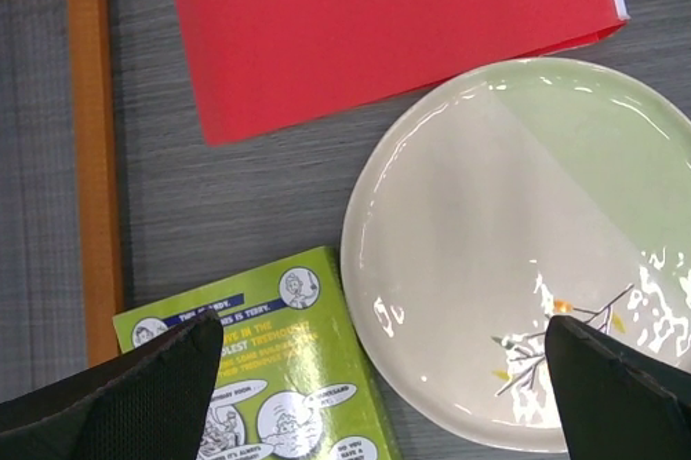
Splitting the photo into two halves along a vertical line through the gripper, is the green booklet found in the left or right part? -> Left.
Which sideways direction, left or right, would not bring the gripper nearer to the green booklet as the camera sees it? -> Right.
